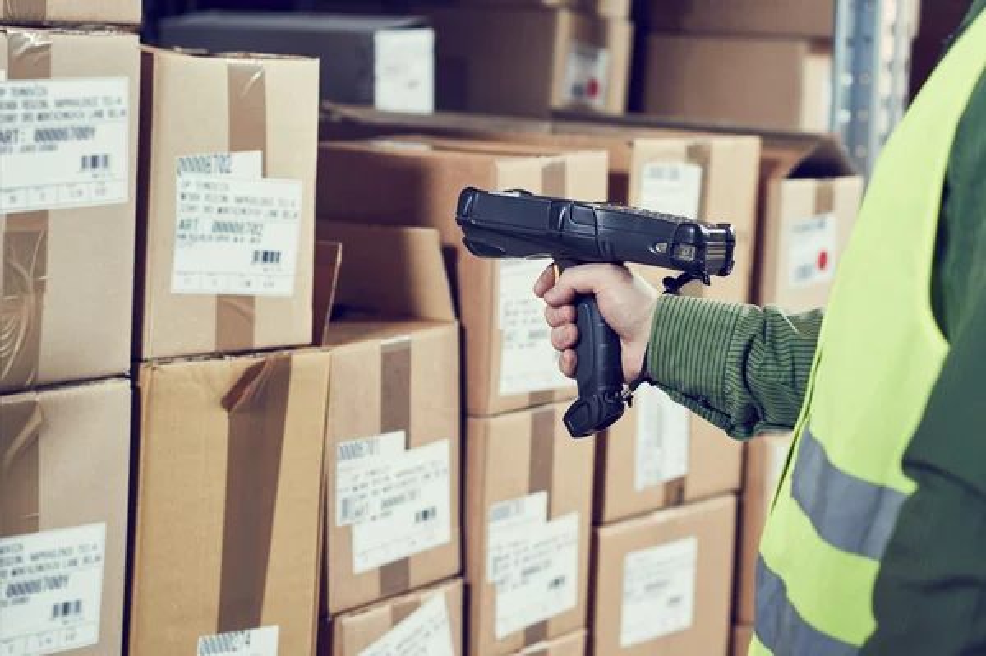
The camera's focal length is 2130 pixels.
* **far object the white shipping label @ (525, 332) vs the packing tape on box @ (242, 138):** the white shipping label
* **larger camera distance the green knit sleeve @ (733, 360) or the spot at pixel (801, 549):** the green knit sleeve @ (733, 360)
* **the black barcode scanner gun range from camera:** 1.89m
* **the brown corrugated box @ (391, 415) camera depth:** 2.11m
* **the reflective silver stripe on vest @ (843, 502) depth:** 1.43m
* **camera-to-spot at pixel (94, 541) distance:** 1.88m
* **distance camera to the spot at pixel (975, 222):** 1.40m
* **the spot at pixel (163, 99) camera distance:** 1.87m
